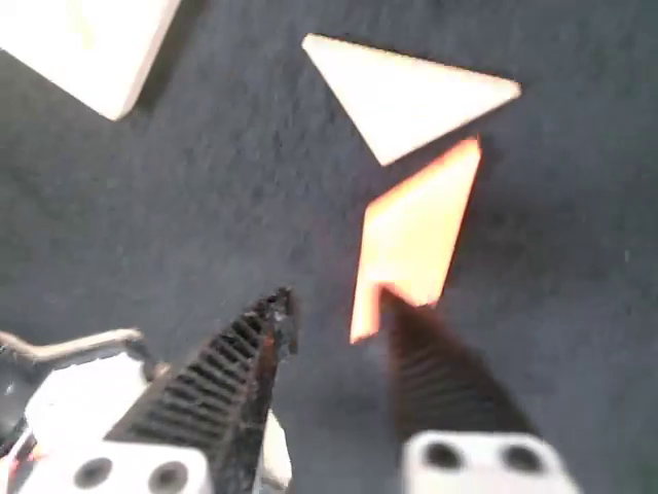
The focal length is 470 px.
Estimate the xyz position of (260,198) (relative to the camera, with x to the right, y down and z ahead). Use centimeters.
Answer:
(-1.9, -1.2, 13.9)

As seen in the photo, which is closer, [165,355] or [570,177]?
[570,177]

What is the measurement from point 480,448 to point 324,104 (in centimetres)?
8.5

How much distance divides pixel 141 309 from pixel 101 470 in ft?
0.345

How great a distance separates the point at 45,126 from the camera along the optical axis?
0.135 m

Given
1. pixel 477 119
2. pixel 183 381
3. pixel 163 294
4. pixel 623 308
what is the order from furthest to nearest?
1. pixel 163 294
2. pixel 623 308
3. pixel 477 119
4. pixel 183 381

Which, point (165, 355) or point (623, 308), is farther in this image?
point (165, 355)

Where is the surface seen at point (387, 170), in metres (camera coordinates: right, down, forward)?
(0.018, -0.019, 0.128)

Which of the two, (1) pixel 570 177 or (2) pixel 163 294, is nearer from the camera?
(1) pixel 570 177

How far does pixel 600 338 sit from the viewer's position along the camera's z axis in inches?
6.00

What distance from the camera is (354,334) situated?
0.549ft

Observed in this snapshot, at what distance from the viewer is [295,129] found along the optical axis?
125 millimetres

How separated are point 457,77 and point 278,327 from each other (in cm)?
7.5

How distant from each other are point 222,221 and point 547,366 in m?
0.122

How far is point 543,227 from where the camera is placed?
13.2 centimetres

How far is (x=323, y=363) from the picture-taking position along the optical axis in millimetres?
178

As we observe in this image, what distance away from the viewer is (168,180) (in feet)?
0.460

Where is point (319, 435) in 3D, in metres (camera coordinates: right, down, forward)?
(-0.002, 0.087, 0.207)

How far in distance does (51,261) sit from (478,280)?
0.147m

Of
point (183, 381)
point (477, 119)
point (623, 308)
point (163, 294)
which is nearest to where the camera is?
point (183, 381)

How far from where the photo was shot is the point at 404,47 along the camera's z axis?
4.33 inches

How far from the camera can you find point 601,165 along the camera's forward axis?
0.392 ft

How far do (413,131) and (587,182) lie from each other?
0.159 feet
